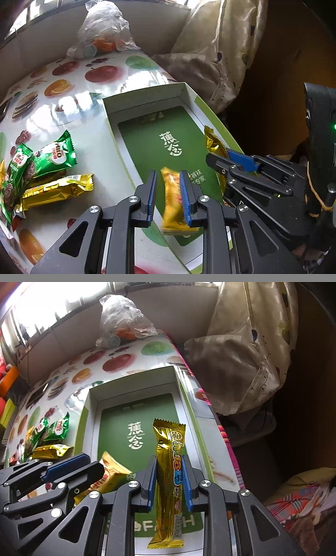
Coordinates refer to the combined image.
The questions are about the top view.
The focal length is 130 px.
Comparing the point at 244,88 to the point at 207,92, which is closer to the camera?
the point at 207,92

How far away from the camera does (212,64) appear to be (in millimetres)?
459

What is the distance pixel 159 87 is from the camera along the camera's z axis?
19.5 cm

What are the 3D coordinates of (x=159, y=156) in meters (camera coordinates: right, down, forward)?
(-0.011, 0.019, 0.168)

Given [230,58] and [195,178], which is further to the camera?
[230,58]

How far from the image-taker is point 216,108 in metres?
0.51

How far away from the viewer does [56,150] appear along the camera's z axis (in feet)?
0.41

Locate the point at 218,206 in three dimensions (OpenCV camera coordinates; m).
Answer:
(0.031, 0.040, 0.068)

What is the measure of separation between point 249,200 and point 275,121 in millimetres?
776

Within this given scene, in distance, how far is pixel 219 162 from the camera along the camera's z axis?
0.14m

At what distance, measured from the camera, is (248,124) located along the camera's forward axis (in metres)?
0.74

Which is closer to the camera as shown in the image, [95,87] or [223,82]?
[95,87]

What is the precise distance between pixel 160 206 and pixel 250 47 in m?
0.61

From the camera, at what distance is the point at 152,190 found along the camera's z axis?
8.8cm

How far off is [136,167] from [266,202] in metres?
0.14

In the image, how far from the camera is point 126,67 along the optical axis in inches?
10.72

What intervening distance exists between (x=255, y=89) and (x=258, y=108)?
13.3 centimetres
